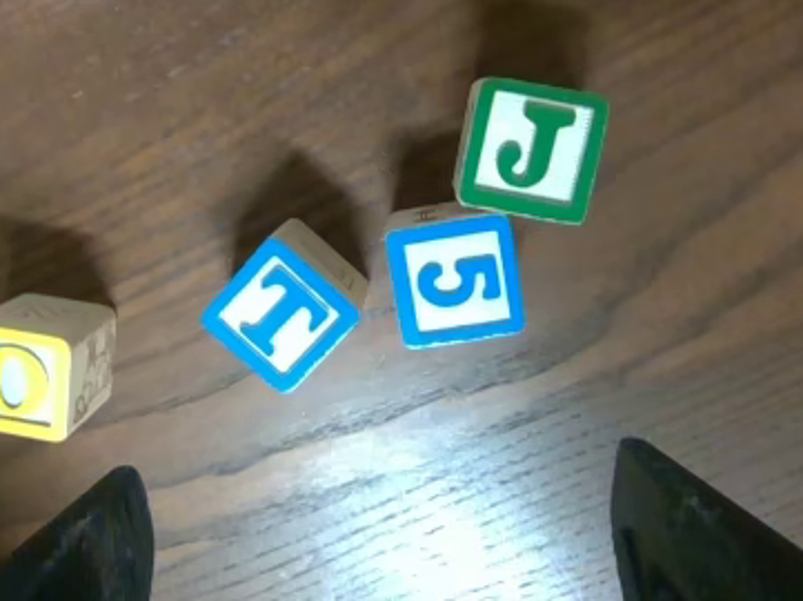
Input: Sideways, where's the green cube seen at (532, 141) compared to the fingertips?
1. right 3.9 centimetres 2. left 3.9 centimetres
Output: 1.
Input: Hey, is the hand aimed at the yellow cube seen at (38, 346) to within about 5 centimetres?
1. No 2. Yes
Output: 1.
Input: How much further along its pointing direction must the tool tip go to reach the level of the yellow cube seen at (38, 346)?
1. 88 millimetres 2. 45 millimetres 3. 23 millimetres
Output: 1.
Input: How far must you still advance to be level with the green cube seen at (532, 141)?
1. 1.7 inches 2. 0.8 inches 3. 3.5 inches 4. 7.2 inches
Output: 3.
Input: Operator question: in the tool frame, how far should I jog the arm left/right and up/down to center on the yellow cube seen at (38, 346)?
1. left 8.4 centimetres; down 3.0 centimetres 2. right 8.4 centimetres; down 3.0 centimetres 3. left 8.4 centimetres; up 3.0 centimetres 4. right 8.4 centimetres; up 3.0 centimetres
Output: 1.
